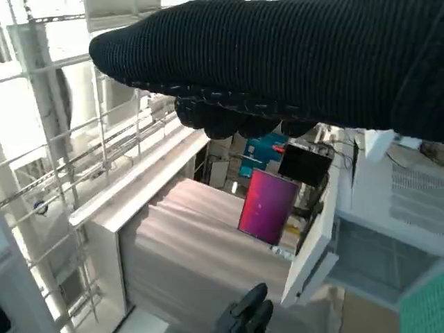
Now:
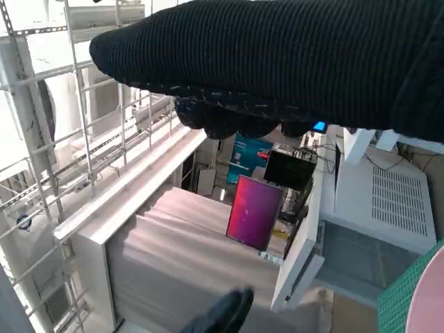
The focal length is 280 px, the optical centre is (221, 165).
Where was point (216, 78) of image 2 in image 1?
on the gripper
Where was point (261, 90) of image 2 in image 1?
on the gripper
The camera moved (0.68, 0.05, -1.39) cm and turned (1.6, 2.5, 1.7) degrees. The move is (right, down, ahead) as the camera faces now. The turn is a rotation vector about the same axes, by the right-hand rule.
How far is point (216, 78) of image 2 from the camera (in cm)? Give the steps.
Match in image 1: it moves with the camera, so can't triangulate
Depth: about 7.1 cm
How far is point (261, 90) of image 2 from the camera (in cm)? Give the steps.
Match in image 1: it moves with the camera, so can't triangulate
Depth: about 6.8 cm
